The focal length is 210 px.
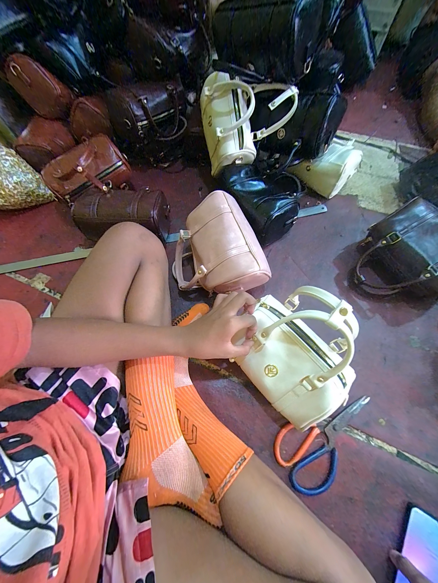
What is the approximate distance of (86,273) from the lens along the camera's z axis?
401 millimetres

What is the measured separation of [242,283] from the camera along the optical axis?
1.506 ft

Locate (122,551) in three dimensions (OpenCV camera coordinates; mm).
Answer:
(-117, 314, 255)

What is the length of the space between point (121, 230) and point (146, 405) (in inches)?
12.60

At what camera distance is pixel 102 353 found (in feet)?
1.078

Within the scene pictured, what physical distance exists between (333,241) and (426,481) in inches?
21.83

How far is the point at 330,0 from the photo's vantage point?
1.582 ft

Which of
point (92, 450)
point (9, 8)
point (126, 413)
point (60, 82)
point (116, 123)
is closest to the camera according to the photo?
point (92, 450)

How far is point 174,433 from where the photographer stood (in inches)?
13.71

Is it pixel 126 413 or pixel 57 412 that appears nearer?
pixel 57 412

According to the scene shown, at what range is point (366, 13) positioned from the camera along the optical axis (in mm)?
831

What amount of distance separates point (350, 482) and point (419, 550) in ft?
0.363

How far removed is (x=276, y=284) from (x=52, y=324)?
0.481 m

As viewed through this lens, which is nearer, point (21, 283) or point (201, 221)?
point (201, 221)

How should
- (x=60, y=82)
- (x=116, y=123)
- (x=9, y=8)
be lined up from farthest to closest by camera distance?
(x=60, y=82) > (x=116, y=123) > (x=9, y=8)

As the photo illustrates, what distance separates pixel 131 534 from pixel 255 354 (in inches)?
11.23

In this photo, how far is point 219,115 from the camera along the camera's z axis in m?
0.560

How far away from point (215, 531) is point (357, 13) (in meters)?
1.600

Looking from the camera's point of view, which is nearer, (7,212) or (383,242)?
(383,242)

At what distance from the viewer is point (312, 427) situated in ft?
1.375

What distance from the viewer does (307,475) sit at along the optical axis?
0.398 metres

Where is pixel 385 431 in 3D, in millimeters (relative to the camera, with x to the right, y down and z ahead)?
(331, 278, 419)

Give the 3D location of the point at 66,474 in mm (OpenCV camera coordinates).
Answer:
(-187, 224, 258)
